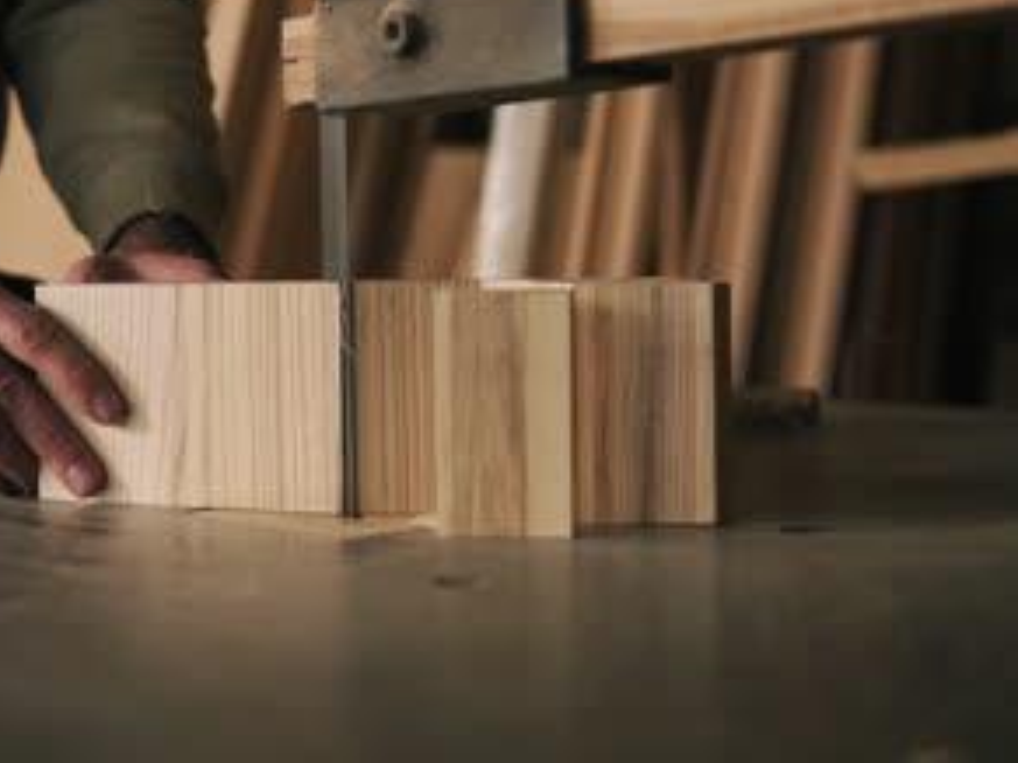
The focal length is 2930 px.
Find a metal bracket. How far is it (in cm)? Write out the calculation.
Location: (460, 36)
Opposite edges: (316, 47), (662, 68)
Apparent size = √((662 - 316)² + (68 - 47)²) = 347 px
Physical size ≈ 15.5 cm
Depth = focal length · physical size / apparent size = 2930 · 15.5 / 347 = 130.9 cm
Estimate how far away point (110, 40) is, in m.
1.941
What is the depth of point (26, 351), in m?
1.482
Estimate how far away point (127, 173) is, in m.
1.848
